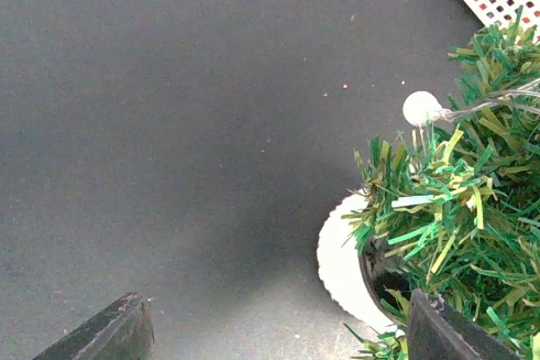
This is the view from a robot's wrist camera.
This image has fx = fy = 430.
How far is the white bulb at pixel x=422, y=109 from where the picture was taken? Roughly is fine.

193 mm

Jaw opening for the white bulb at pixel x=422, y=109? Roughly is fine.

16 mm

